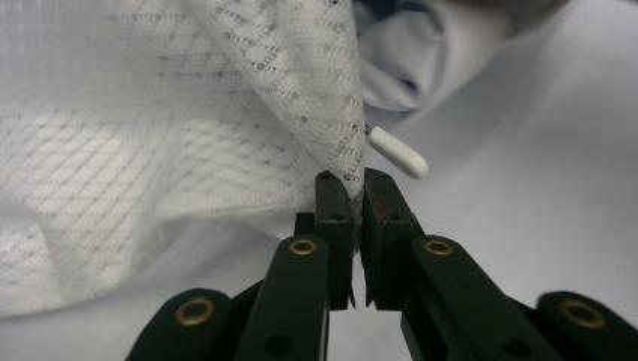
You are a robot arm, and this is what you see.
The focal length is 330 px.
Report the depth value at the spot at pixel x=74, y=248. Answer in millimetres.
approximately 123 mm
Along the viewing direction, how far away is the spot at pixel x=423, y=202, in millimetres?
approximately 164 mm
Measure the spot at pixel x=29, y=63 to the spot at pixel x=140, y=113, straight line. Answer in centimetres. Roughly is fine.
approximately 5 cm
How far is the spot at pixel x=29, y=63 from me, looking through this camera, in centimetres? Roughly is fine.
approximately 14 cm
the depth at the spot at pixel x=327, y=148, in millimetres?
approximately 95 mm
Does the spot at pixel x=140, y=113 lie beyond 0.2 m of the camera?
no
